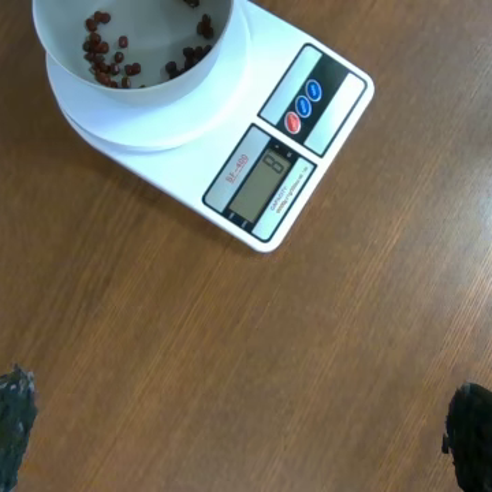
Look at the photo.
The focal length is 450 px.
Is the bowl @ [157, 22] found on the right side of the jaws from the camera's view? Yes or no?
no
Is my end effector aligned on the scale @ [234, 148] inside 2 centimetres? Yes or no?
yes
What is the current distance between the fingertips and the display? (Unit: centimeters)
Distance is 23.7 centimetres.
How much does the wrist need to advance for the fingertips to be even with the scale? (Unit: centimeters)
Around 24.0 centimetres to go.
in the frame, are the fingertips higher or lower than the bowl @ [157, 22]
The fingertips are lower in the frame.
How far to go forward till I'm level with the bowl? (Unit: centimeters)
27.1 centimetres ahead.
